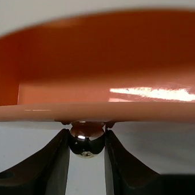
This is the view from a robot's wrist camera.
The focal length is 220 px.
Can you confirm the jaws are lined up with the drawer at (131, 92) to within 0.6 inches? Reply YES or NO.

NO

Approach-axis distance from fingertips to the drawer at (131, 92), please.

2.4 centimetres

